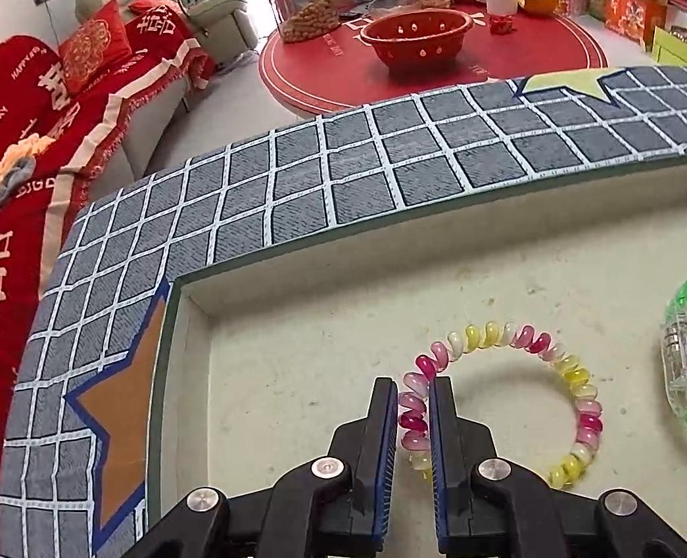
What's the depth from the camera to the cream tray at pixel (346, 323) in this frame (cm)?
Around 18.0 centimeters.
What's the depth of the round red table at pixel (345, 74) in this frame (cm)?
Around 65.0 centimeters.
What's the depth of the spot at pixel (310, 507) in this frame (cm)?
Around 6.6 centimeters.
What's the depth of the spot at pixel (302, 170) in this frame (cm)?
Around 27.2 centimeters.
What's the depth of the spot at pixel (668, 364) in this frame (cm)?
Around 10.7 centimeters.
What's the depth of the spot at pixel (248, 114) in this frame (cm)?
Around 165.7 centimeters.
